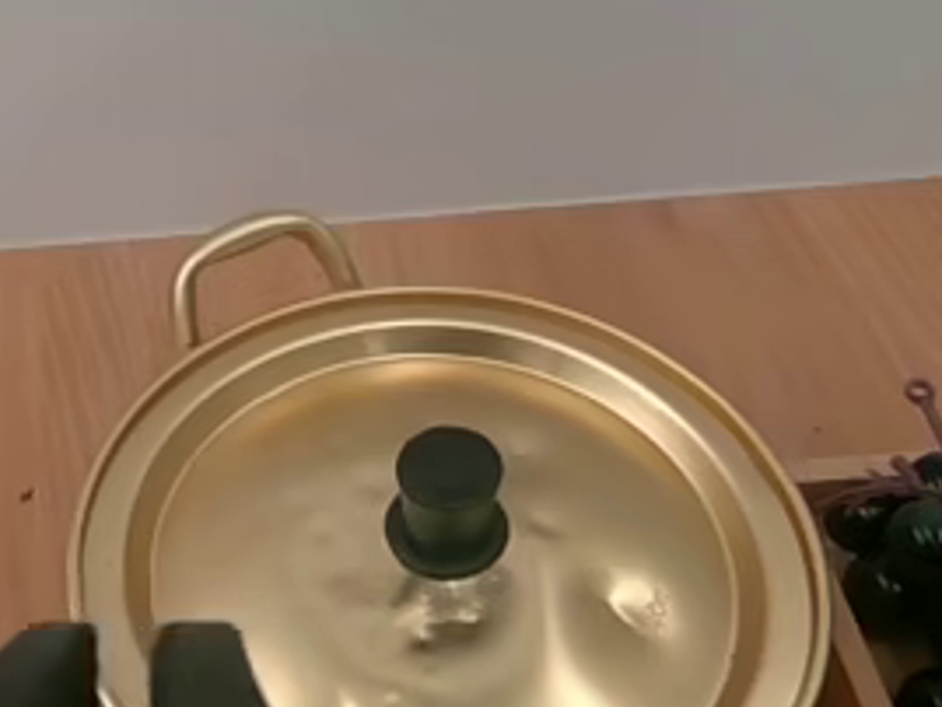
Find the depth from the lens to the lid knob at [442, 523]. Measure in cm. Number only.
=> 29
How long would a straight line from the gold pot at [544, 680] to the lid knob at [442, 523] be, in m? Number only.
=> 0.04
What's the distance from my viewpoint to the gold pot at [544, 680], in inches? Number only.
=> 11
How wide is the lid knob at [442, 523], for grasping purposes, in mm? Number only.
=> 24
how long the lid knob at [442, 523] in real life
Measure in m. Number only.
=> 0.03
